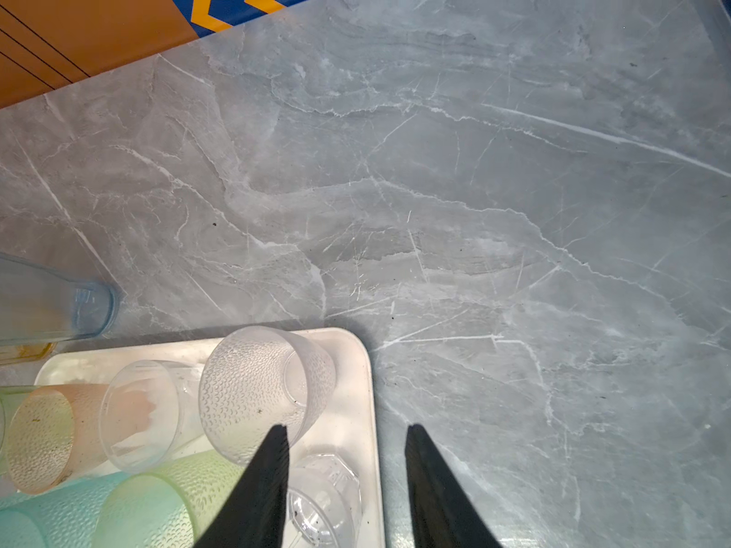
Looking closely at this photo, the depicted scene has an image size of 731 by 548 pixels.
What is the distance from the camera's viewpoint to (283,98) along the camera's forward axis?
1.169 feet

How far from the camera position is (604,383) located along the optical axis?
0.806 ft

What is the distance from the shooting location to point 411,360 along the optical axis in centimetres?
27.4

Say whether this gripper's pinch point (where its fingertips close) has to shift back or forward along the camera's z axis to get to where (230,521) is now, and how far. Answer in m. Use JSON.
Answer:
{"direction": "back", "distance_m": 0.034}

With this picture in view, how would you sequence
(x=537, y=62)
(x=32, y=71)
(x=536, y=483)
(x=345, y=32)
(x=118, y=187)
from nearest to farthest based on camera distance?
(x=536, y=483) < (x=537, y=62) < (x=345, y=32) < (x=118, y=187) < (x=32, y=71)

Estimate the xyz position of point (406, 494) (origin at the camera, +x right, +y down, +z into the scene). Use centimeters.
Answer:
(3.3, 16.6, 25.6)

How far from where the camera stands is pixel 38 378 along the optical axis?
0.329m

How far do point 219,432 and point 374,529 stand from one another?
151 mm

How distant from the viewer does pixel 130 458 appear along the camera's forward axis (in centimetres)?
21.9

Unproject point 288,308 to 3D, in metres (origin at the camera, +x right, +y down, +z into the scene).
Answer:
(-0.078, 0.032, 0.305)

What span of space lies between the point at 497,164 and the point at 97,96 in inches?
21.62

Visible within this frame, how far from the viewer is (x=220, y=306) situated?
1.051 ft

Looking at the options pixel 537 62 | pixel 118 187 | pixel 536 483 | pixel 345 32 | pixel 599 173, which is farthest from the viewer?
pixel 118 187

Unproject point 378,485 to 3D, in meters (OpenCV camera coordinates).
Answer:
(0.010, 0.157, 0.250)

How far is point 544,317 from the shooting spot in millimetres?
261

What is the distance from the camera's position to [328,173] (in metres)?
0.325

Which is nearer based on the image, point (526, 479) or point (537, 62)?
point (526, 479)

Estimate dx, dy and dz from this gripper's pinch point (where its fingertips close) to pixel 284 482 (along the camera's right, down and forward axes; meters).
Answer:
(-0.018, 0.008, -0.008)

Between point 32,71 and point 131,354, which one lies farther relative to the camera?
point 32,71

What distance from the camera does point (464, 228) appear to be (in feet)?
0.942

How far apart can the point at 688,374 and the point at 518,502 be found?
5.95 inches

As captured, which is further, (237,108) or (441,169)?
(237,108)

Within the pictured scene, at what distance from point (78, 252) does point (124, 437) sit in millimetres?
276

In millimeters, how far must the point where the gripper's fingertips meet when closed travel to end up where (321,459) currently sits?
197

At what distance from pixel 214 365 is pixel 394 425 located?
0.507ft

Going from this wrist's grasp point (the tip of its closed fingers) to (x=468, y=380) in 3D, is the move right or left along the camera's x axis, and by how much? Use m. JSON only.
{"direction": "right", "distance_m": 0.090}

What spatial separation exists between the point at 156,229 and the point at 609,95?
48.8 centimetres
